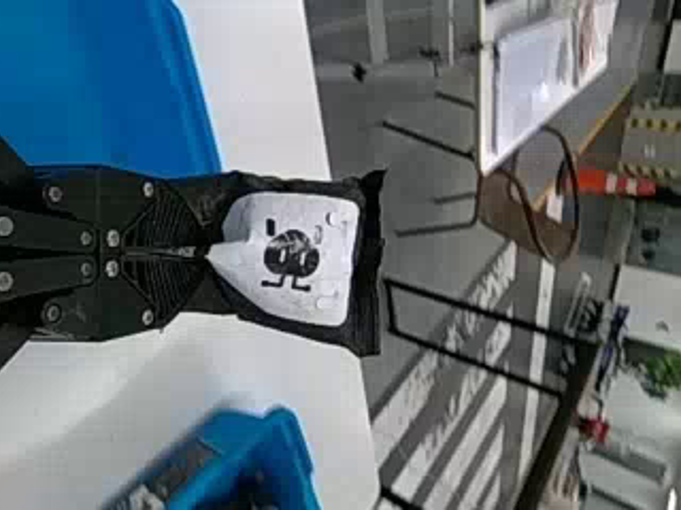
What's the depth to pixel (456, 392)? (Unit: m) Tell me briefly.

The camera's distance to pixel (456, 392) comes out to 3.44m.

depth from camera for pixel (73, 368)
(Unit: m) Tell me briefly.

The z-distance from the camera to pixel (73, 368) is 0.34m.

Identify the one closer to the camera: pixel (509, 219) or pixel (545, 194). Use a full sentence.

In the comparison between pixel (509, 219) and pixel (545, 194), the closer to the camera is pixel (509, 219).

